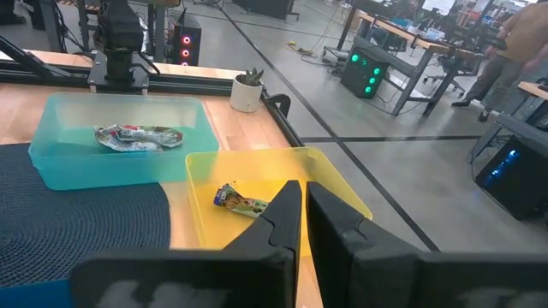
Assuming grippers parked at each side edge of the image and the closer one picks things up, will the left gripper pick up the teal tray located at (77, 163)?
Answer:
Yes
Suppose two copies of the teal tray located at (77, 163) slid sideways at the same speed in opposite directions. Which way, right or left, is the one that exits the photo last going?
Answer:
Right
